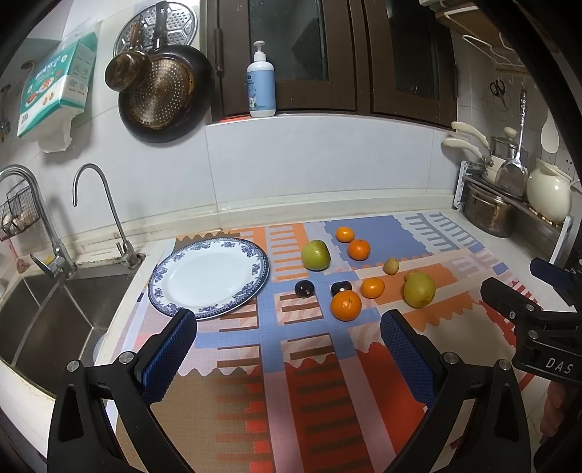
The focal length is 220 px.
**Question:** is pixel (137,93) nearer to camera compared to pixel (220,113)
[a] Yes
[b] No
**Answer:** a

**Question:** is pixel (336,240) nearer to camera compared to pixel (155,274)
[a] Yes
[b] No
**Answer:** b

**Question:** is pixel (244,294) nearer to camera compared to pixel (256,139)
[a] Yes
[b] No
**Answer:** a

**Question:** distance camera pixel (250,118)
[a] 0.415 m
[b] 0.223 m
[c] 0.065 m
[d] 0.120 m
**Answer:** a

**Question:** How distant is pixel (244,294) from pixel (137,93)?
[a] 0.787 m
[b] 0.144 m
[c] 0.253 m
[d] 0.447 m
**Answer:** d

